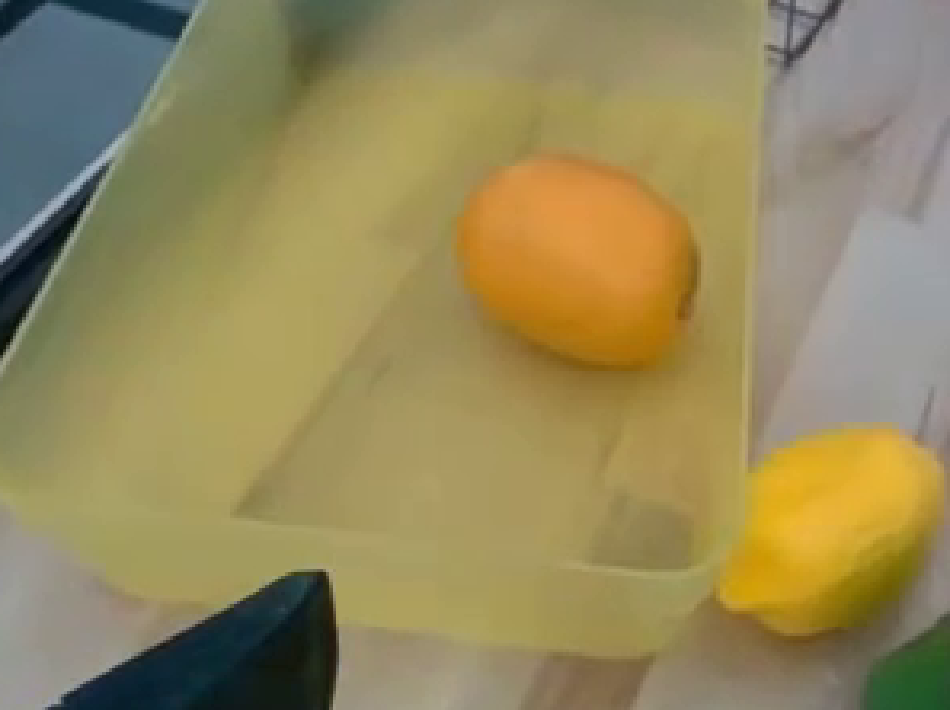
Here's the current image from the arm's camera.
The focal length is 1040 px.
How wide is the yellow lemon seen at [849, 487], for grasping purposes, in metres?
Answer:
I'd say 0.047 m.
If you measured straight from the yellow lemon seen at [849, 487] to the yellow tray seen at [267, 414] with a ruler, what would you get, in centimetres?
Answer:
Straight line: 18.1 cm.
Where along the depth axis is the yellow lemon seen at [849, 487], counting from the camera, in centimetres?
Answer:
26.0 cm.
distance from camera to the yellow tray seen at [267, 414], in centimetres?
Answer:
About 33.0 cm from the camera.
